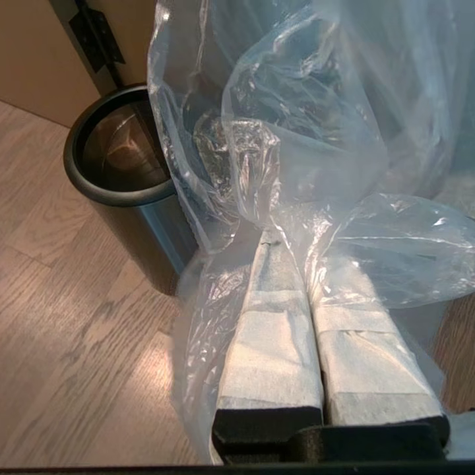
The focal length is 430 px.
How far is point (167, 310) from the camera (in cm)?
77.1
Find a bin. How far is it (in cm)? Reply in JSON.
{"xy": [114, 160], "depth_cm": 61.3}
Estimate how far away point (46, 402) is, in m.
0.718
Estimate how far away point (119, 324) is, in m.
0.766
